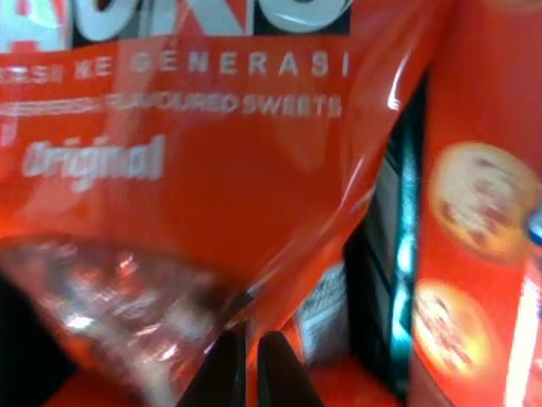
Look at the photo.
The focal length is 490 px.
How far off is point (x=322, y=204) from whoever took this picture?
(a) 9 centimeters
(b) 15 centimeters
a

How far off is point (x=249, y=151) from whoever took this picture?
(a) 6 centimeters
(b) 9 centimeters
b

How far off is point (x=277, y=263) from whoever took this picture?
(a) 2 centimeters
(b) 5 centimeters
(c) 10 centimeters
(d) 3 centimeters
c

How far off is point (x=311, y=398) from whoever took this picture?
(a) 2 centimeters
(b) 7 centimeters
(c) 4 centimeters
b

